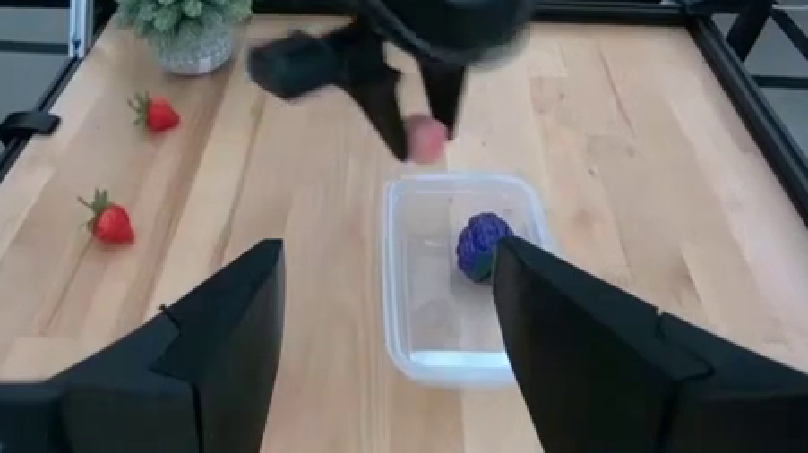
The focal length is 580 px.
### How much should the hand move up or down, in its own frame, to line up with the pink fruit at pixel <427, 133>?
down: 55 mm

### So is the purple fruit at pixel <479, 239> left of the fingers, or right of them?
right

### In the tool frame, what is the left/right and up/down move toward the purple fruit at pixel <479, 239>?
right: 98 mm and down: 148 mm

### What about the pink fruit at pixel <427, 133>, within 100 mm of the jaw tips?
no

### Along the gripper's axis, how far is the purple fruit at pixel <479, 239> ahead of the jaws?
290 mm

